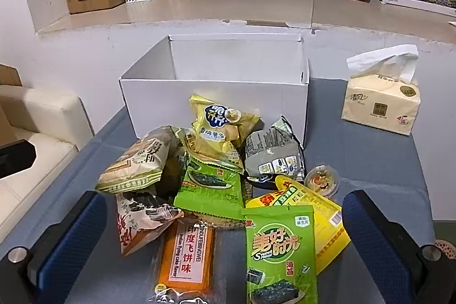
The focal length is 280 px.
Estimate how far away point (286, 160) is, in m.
0.35
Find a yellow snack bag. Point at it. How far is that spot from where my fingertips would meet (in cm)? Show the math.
Where the fingertips would meet: pixel (224, 189), depth ≈ 12.9 cm
Yellow snack bag: pixel (222, 129), depth ≈ 36.9 cm
Ahead = object depth - fingertip depth = 36.9 - 12.9 = 24.0 cm
Right of the fingertips ≈ -0.1 cm
Down from the fingertips ≈ -1.3 cm
Total distance = √(ahead² + right² + down²) = √(24.0² + (-0.1)² + (-1.3)²) = 24.0 cm
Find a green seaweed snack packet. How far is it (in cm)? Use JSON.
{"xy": [281, 270], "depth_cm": 24.0}
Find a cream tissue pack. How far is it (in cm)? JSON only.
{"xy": [381, 98], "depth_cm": 40.9}
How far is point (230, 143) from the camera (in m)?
0.36
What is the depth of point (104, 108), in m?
0.90
